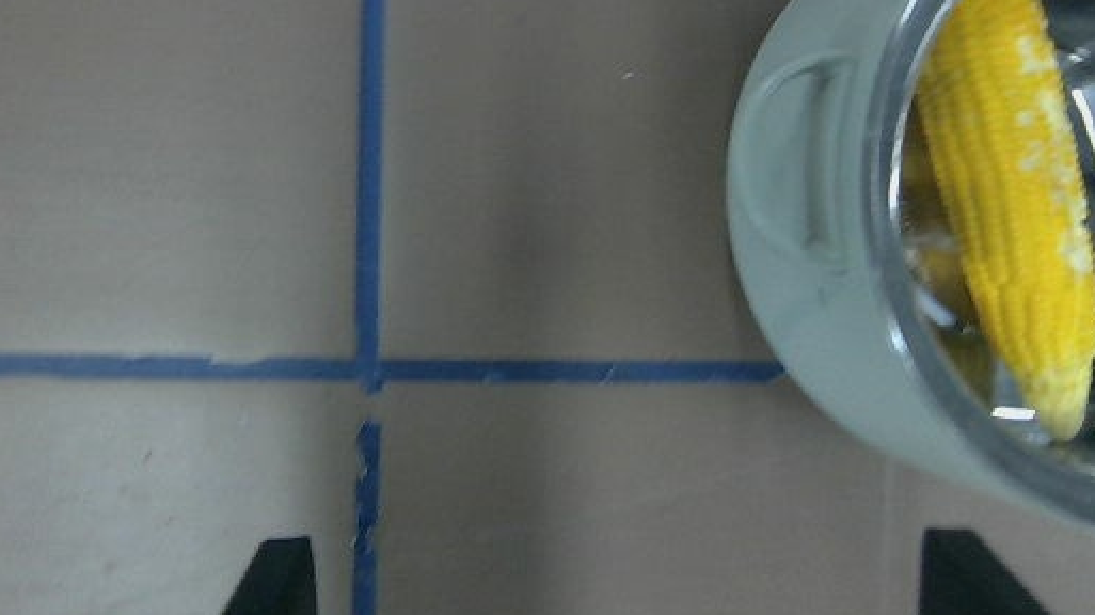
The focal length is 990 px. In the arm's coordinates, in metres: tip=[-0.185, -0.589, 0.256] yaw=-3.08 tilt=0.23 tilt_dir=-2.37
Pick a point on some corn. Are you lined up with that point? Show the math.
Corn: pixel (989, 92)
Spot straight below the gripper: (458, 363)
Error right in the image ≈ 0.185 m
Error up in the image ≈ 0.101 m
Image right, in the arm's axes = (cos(yaw), sin(yaw)) = (cos(-3.08), sin(-3.08)) = (-0.998, -0.062)
Image up, in the arm's axes = (-sin(yaw), cos(yaw)) = (0.062, -0.998)
Move = error right · image right + error up · image up = 0.185 · (-0.998, -0.062) + 0.101 · (0.062, -0.998) = (-0.178, -0.112) m
New position = tip + move = (-0.185, -0.589) + (-0.178, -0.112) = (-0.363, -0.701) m
Length of the move = √((-0.178)² + (-0.112)²) = 0.210 m
Lined up (within 0.02 m)? 0.210 ≥ 0.02, so no
